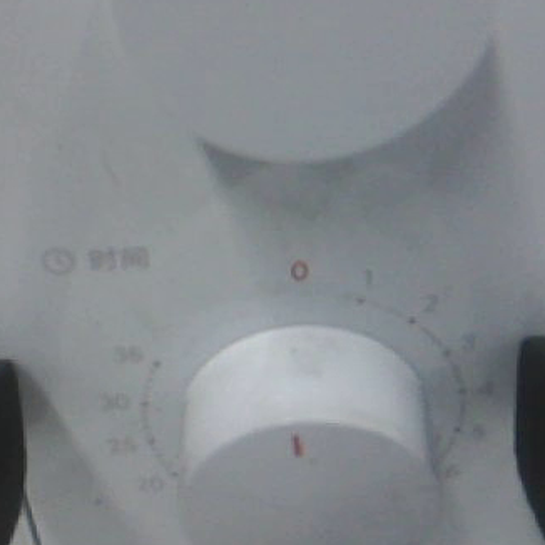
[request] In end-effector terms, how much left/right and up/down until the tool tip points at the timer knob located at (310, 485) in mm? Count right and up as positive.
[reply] +6, -5
